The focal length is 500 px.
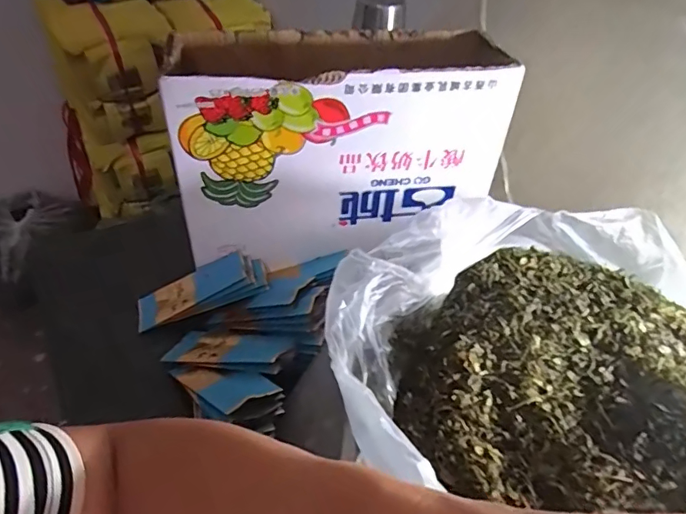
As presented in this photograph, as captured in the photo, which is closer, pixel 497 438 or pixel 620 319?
pixel 497 438

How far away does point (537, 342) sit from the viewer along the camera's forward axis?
355 millimetres

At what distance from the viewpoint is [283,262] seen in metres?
0.615

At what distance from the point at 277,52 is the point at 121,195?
1017mm

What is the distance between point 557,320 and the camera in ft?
1.201

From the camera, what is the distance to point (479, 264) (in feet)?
1.416

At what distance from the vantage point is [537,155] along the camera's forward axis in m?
0.670

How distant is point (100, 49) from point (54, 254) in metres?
0.665

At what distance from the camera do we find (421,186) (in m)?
0.574

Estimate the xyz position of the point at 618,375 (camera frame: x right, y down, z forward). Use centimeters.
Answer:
(19.3, 8.2, 35.1)

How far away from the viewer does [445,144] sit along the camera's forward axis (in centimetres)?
53.8

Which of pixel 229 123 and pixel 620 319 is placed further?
pixel 229 123

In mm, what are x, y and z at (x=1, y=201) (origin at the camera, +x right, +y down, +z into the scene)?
(-1186, -194, 1745)

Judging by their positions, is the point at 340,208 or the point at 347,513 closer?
the point at 347,513

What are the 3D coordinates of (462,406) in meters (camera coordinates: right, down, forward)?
(0.078, 0.097, 0.328)

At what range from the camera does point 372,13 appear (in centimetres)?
58.0

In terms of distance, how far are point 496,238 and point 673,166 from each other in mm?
248

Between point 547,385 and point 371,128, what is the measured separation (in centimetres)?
29.6

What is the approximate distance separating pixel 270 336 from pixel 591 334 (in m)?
0.298

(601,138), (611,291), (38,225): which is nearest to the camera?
(611,291)

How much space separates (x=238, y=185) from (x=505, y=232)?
27.3cm

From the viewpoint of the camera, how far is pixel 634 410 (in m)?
0.339

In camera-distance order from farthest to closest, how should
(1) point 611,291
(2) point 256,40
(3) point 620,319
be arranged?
1. (2) point 256,40
2. (1) point 611,291
3. (3) point 620,319
